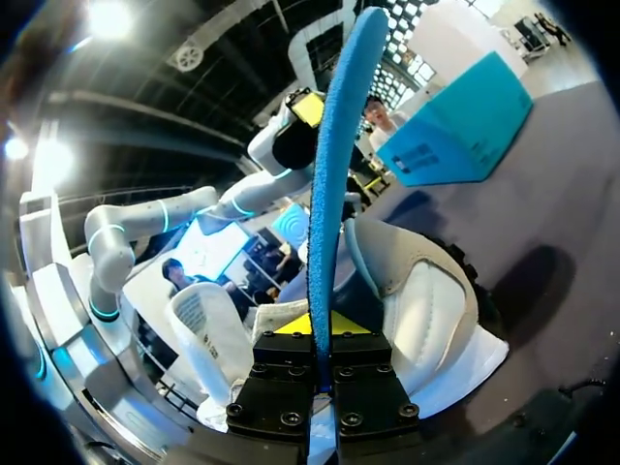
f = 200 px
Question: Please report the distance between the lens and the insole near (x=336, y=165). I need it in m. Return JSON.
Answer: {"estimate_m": 0.067}

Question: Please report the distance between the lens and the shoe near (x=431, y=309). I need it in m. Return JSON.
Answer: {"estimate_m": 0.087}

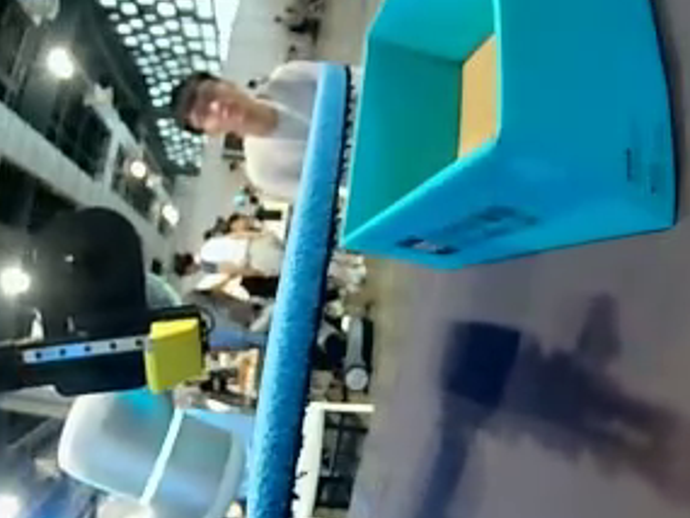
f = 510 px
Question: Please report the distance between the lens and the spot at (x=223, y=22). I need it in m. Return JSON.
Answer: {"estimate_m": 6.839}

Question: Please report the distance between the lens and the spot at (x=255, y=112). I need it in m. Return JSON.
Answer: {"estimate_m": 1.540}

